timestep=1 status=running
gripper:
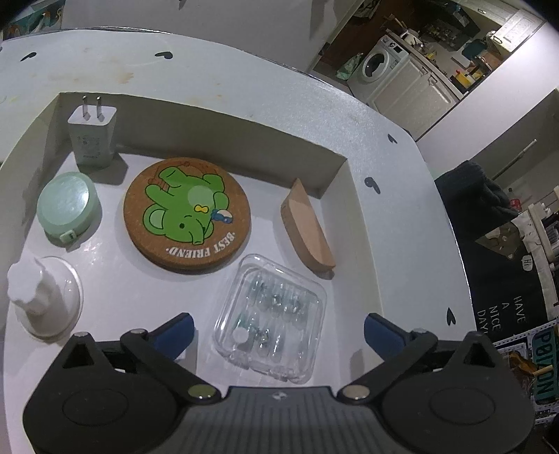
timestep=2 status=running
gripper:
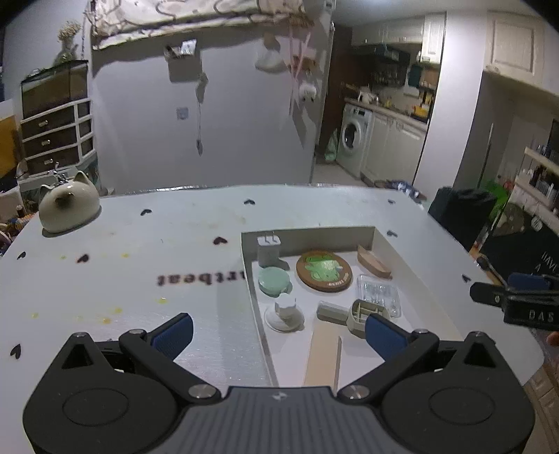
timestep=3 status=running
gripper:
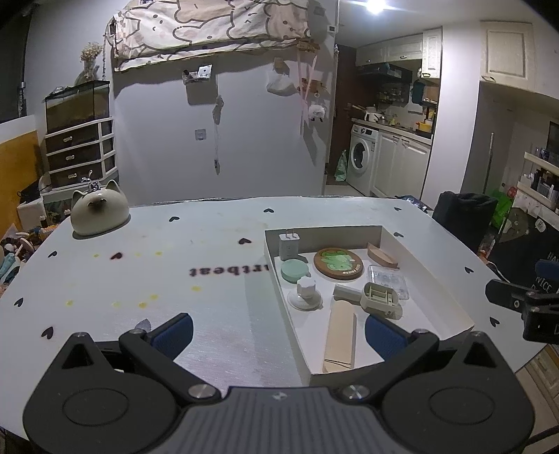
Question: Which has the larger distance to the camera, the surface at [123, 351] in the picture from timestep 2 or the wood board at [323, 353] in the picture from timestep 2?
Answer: the wood board at [323, 353] in the picture from timestep 2

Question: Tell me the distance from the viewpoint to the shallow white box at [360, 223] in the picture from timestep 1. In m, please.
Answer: about 0.20 m

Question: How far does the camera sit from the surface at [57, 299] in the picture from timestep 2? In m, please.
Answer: about 0.33 m

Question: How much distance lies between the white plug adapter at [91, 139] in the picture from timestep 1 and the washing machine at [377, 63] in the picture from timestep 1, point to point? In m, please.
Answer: about 2.86 m

